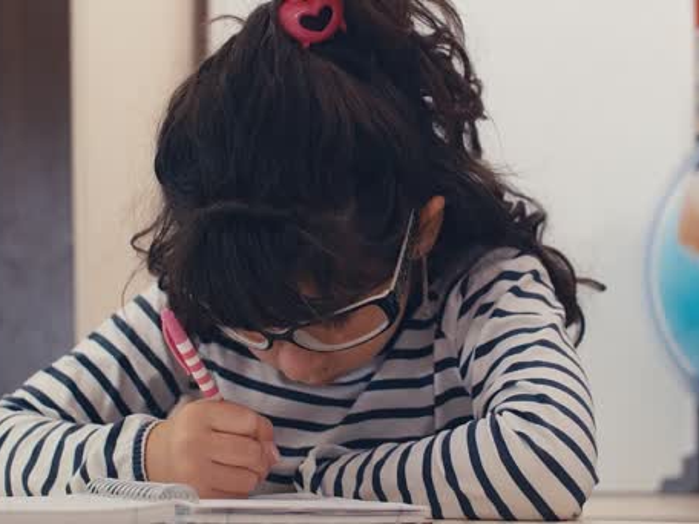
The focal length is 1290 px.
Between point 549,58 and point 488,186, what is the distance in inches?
59.7

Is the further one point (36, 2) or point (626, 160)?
point (626, 160)

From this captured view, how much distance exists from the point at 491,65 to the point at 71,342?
38.3 inches

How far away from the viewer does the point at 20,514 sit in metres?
0.46

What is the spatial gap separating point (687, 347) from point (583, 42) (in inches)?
22.7

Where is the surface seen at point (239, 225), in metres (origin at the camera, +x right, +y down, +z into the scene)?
(-0.06, -0.02, 0.66)

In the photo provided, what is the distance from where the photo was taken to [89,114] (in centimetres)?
174

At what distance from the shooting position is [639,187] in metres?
2.28

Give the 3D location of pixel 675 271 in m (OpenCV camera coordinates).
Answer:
(0.53, 0.02, 2.10)

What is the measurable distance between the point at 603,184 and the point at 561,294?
144cm

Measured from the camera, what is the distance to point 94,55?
1785 millimetres

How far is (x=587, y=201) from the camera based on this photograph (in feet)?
7.48

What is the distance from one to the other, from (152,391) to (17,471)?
0.47 ft

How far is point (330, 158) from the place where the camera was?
69 cm

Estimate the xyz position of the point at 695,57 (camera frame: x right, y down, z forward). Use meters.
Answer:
(0.62, -0.37, 2.29)

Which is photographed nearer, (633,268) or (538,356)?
(538,356)

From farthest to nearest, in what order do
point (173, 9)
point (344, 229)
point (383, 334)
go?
point (173, 9), point (383, 334), point (344, 229)

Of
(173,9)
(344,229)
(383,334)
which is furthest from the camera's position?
(173,9)

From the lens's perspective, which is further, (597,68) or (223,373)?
(597,68)

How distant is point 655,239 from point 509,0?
1.64 ft

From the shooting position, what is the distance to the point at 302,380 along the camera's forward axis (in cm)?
80

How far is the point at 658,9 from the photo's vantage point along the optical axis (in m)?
2.25

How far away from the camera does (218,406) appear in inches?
27.5
